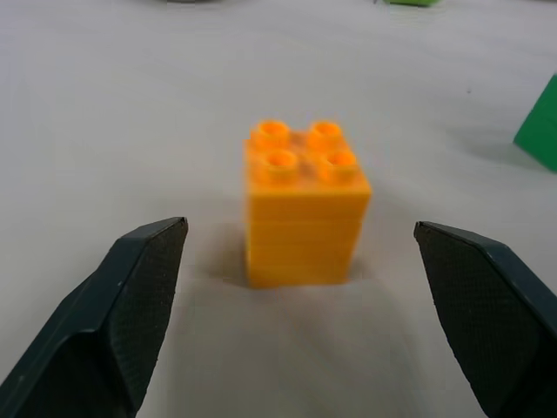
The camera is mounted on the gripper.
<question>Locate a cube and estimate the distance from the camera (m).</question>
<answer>(305, 213), 0.094 m</answer>
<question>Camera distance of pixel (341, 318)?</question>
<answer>0.103 m</answer>
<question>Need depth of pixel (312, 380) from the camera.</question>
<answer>0.089 m</answer>
